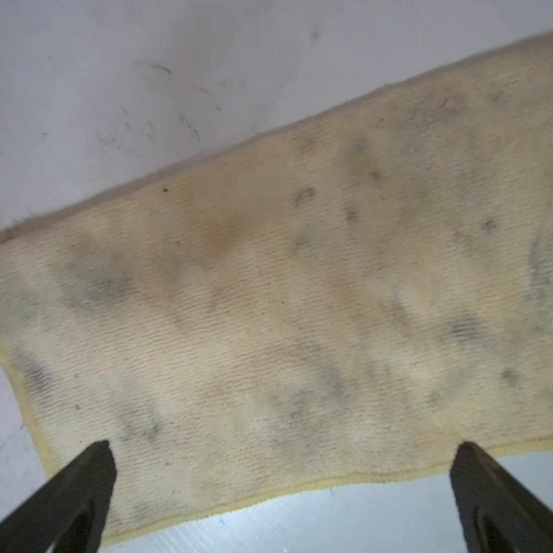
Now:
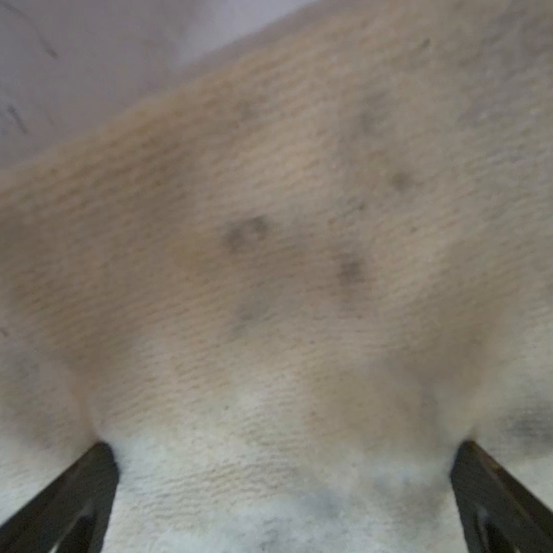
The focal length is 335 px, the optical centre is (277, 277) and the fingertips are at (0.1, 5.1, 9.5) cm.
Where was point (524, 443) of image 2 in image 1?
[459, 342]
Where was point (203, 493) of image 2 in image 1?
[261, 362]
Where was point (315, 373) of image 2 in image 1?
[333, 282]
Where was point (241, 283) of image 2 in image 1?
[298, 224]
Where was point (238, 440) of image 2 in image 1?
[287, 325]
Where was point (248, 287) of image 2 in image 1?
[302, 226]
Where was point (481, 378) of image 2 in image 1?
[426, 289]
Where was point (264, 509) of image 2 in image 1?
[296, 375]
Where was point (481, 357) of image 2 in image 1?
[424, 275]
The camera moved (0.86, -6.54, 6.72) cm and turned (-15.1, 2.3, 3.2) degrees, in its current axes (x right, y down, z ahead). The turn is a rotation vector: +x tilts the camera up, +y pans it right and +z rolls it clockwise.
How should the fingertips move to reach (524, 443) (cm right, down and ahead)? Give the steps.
Same point in image 1: (459, 342)
Lens distortion: small
With the camera's turn undone = (459, 342) rotated by (15.1, -2.3, -3.2) degrees = (441, 243)
Shift in y = 243 - 443 = -200 px
Pixels from centre = 243 - 277 = -34 px
Depth = (focal length × move down - pixels from centre × move ahead) / shift = (335 × (-6.54) - (-34) × 6.72) / (-200) = (-2190.9 - (-228.48)) / (-200) = -1962.42 / (-200) = 9.8 cm
Right of the camera ≈ 7.2 cm
Down from the camera ≈ 4.5 cm
From the fingertips = (right, down, depth) - fingertips = (7.2, 4.5, 9.8) - (0.1, 5.1, 9.5) = (7.1, -0.6, 0.3) cm
Between the fingers? no
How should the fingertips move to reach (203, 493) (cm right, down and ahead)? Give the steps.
Same point in image 1: (261, 362)
Lens distortion: small
With the camera's turn undone = (261, 362) rotated by (15.1, -2.3, -3.2) degrees = (250, 273)
Shift in y = 273 - 493 = -220 px
Pixels from centre = 273 - 277 = -4 px
Depth = (focal length × move down - pixels from centre × move ahead) / shift = (335 × (-6.54) - (-4) × 6.72) / (-220) = (-2190.9 - (-26.88)) / (-220) = -2164.02 / (-220) = 9.8 cm
Right of the camera ≈ -2.2 cm
Down from the camera ≈ 5.9 cm
From the fingertips = (right, down, depth) - fingertips = (-2.2, 5.9, 9.8) - (0.1, 5.1, 9.5) = (-2.3, 0.8, 0.3) cm
Between the fingers? maybe
